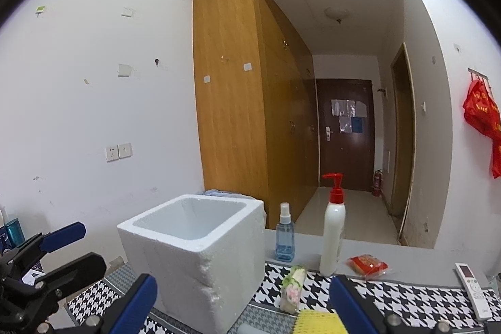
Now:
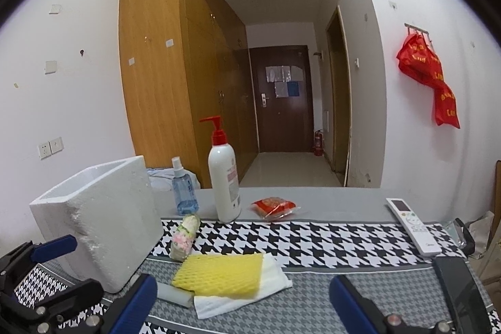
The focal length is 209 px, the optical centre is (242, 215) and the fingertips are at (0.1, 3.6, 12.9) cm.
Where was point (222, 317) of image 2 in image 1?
out of view
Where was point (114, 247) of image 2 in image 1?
[229, 297]
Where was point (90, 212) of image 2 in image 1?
[219, 263]
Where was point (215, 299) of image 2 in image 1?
out of view
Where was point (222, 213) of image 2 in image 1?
[325, 267]
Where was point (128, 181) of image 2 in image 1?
[250, 229]
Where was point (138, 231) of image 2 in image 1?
[249, 278]
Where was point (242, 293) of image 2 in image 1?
out of view
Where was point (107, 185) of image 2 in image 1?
[235, 234]
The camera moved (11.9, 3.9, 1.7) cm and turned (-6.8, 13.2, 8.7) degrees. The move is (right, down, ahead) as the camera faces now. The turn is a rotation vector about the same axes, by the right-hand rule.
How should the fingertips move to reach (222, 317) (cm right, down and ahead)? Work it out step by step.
In image 1: out of view, so can't triangulate
Depth ≈ 22.3 cm
Right of the camera ≈ -2.4 cm
Down from the camera ≈ 11.9 cm
From the fingertips = (right, down, depth) - fingertips = (-2.4, 11.9, 22.3) - (0.1, 3.6, 12.9) = (-2.5, 8.3, 9.4) cm
Would the fingertips close on that exact spot? no
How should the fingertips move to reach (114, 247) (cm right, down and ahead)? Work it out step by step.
In image 1: (229, 297)
Lens distortion: too large to triangulate
Depth ≈ 25.7 cm
Right of the camera ≈ -18.4 cm
Down from the camera ≈ 4.6 cm
From the fingertips = (right, down, depth) - fingertips = (-18.4, 4.6, 25.7) - (0.1, 3.6, 12.9) = (-18.5, 1.0, 12.8) cm
Would the fingertips close on that exact spot? no
